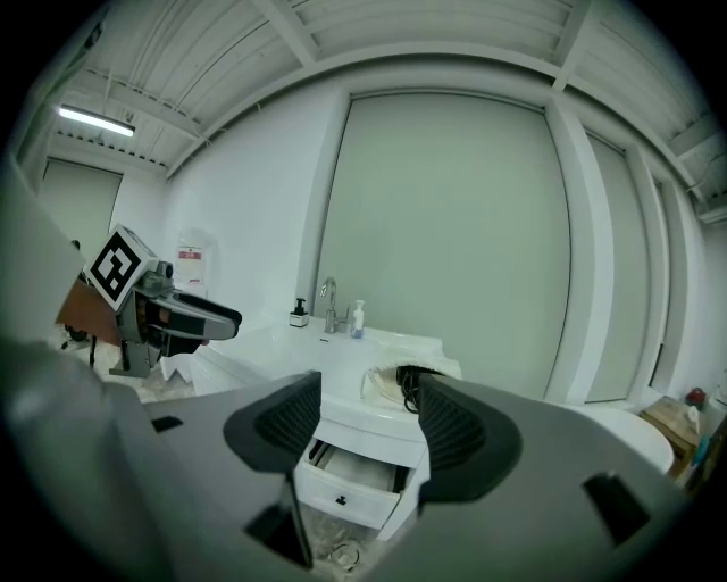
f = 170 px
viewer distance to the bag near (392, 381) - 45.9 centimetres
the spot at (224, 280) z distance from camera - 116.7 centimetres
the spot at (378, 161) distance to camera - 96.2 centimetres
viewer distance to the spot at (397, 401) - 37.1 centimetres
